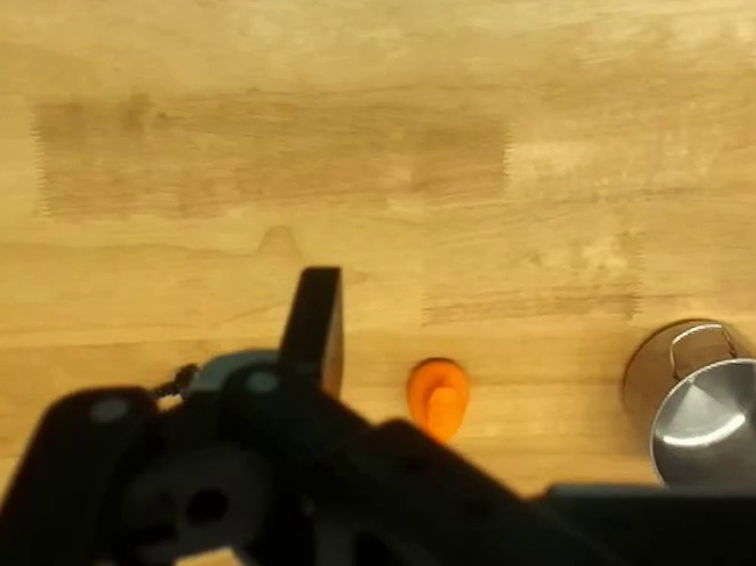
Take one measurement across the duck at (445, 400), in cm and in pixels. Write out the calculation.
Actual size ~ 4.0 cm
Edges: (406, 387), (468, 408)
Size in the image = sqrt((468 - 406)**2 + (408 - 387)**2) = 65 px
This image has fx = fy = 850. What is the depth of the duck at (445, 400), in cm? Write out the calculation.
Distance from the camera = focal length * actual size / size in the image = 850 * 4.0 / 65 = 52.3 cm
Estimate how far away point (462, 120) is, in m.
0.498
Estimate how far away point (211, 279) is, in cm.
51.6
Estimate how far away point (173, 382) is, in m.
0.531
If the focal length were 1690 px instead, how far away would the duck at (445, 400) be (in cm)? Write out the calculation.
Distance from the camera = focal length * actual size / size in the image = 1690 * 4.0 / 65 = 104.0 cm
